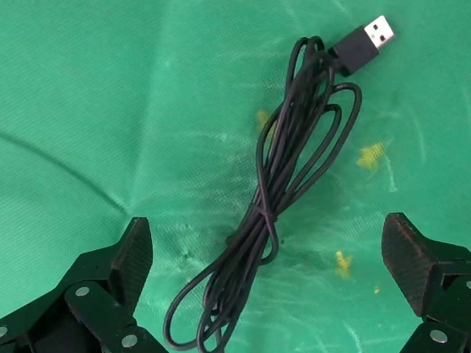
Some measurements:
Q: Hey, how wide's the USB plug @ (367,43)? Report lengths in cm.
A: 1.5 cm
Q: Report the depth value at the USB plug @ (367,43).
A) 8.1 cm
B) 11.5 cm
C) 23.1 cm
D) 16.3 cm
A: D
